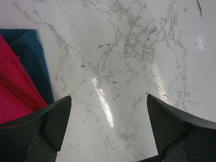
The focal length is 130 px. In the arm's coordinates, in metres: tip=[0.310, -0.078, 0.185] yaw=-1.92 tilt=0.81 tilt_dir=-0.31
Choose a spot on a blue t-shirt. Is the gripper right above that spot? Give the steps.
Blue t-shirt: at (34, 64)
Going straight down, the gripper lands at: (112, 84)
Error right in the image ≈ -0.183 m
Error up in the image ≈ 0.048 m
Image right, in the arm's axes = (cos(yaw), sin(yaw)) = (cos(-1.92), sin(-1.92)) = (-0.342, -0.940)
Image up, in the arm's axes = (-sin(yaw), cos(yaw)) = (0.940, -0.342)
Move = error right × image right + error up × image up = -0.183 × (-0.342, -0.940) + 0.048 × (0.940, -0.342) = (0.108, 0.156) m
Goal = tip + move = (0.310, -0.078) + (0.108, 0.156) = (0.418, 0.078) m
Distance to move = √(0.108² + 0.156²) = 0.190 m
Lined up (within 0.02 m)? 0.190 ≥ 0.02, so no
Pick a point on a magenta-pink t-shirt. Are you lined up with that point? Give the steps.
Magenta-pink t-shirt: at (13, 88)
Going straight down, the gripper lands at: (112, 84)
Error right in the image ≈ -0.182 m
Error up in the image ≈ 0.001 m
Image right, in the arm's axes = (cos(yaw), sin(yaw)) = (cos(-1.92), sin(-1.92)) = (-0.342, -0.940)
Image up, in the arm's axes = (-sin(yaw), cos(yaw)) = (0.940, -0.342)
Move = error right × image right + error up × image up = -0.182 × (-0.342, -0.940) + 0.001 × (0.940, -0.342) = (0.063, 0.171) m
Goal = tip + move = (0.310, -0.078) + (0.063, 0.171) = (0.373, 0.093) m
Distance to move = √(0.063² + 0.171²) = 0.182 m
Lined up (within 0.02 m)? 0.182 ≥ 0.02, so no
